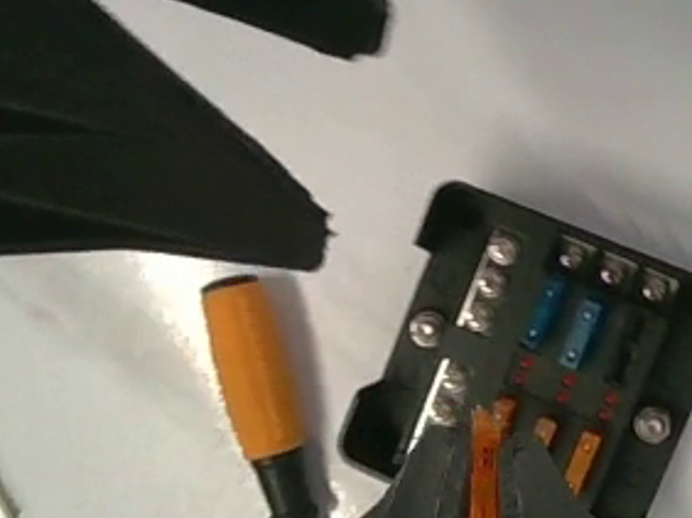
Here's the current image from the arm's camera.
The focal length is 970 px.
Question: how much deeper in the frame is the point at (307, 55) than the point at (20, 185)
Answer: That's about 17.3 centimeters.

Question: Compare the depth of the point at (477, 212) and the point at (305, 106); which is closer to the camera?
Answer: The point at (477, 212) is in front.

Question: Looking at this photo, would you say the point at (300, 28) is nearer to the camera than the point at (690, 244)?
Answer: yep

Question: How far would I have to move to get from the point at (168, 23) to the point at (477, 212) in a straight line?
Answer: Straight line: 13.4 centimeters.

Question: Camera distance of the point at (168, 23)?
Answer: Roughly 34.1 centimeters from the viewpoint.

